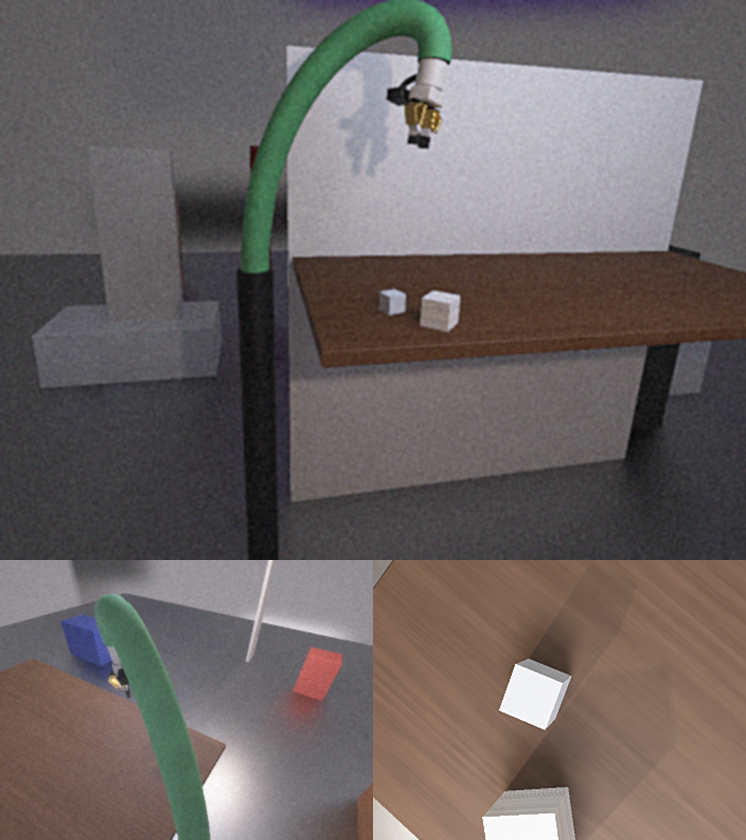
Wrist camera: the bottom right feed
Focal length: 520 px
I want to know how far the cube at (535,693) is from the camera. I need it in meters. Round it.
0.39 meters
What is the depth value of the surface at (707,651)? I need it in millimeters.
399 millimeters
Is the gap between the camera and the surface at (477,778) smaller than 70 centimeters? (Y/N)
Y
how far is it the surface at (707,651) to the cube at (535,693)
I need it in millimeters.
134 millimeters
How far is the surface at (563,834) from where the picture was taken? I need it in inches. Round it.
16 inches
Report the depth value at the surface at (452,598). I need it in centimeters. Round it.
43 centimeters
